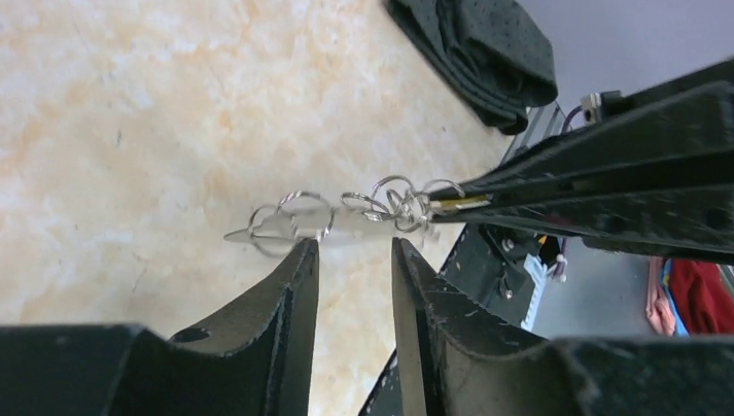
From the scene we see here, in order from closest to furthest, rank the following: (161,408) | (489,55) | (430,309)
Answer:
(161,408)
(430,309)
(489,55)

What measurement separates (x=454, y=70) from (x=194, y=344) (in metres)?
0.515

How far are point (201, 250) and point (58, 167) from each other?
0.086m

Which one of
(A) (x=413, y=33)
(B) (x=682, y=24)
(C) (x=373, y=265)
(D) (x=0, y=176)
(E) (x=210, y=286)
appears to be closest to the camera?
(D) (x=0, y=176)

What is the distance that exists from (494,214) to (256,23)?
10.19 inches

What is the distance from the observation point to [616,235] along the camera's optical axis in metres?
0.170

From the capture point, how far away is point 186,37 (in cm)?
29.9

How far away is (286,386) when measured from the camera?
0.088m

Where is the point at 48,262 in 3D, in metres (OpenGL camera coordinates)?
(-0.152, -0.026, -0.207)

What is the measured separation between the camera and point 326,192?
13.55 inches

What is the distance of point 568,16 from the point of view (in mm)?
670

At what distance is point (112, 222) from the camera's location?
0.232 meters

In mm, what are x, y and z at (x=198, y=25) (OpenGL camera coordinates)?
(-121, 130, -309)

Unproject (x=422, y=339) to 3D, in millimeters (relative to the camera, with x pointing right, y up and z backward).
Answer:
(10, -23, -81)

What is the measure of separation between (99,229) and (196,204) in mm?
55

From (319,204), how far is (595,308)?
17.61 inches

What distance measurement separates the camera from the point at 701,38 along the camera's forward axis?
0.611 metres

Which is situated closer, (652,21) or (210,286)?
(210,286)

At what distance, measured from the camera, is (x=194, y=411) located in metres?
0.049

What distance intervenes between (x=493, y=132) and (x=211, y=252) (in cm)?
41.7

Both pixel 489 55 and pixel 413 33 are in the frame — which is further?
pixel 489 55

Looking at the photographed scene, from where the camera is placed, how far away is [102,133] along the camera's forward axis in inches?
9.53

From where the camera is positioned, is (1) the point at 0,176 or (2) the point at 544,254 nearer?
(1) the point at 0,176
